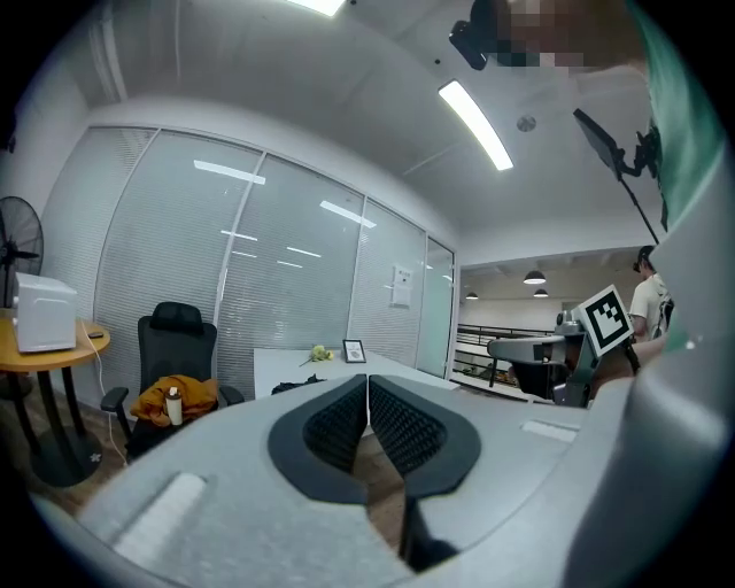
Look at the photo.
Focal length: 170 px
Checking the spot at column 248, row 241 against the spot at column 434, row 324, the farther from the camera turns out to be the spot at column 434, row 324.
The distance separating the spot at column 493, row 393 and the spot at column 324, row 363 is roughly 2.7 metres.
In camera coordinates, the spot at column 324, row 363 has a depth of 1.1 metres.
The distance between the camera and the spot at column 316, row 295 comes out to 1.5 metres.
